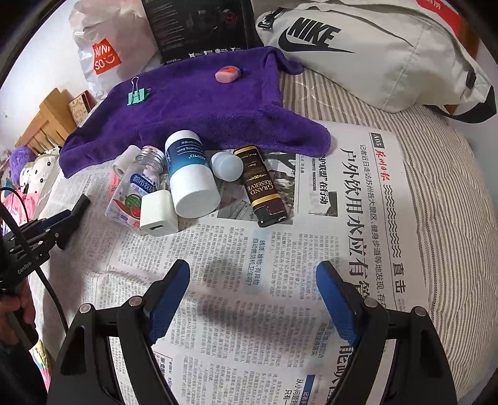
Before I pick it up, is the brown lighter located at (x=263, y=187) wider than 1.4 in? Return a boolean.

False

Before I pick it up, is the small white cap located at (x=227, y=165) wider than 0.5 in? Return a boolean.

True

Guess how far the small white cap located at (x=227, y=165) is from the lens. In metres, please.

It's roughly 0.15 m from the lens.

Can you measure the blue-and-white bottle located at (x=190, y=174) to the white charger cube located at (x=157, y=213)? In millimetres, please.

I get 38 mm.

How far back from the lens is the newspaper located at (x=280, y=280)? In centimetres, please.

It's 12 cm away.

